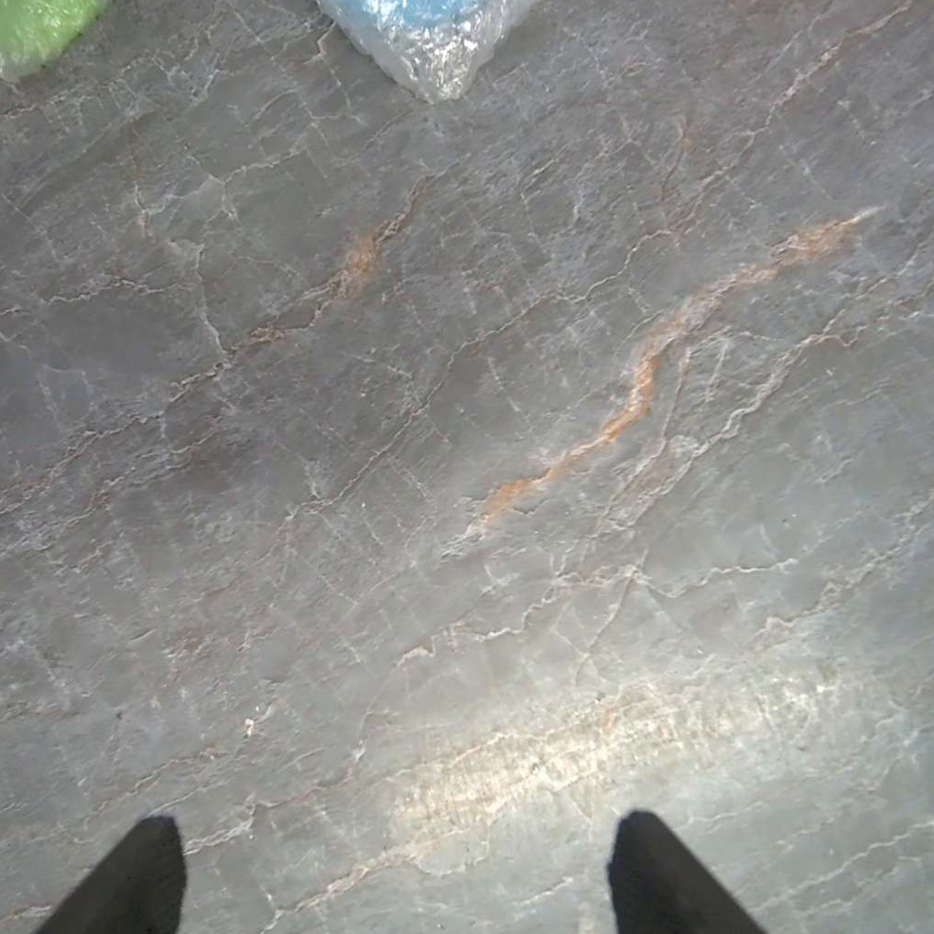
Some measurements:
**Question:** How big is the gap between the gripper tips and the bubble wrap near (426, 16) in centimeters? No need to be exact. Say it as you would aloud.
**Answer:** Twenty-four centimetres

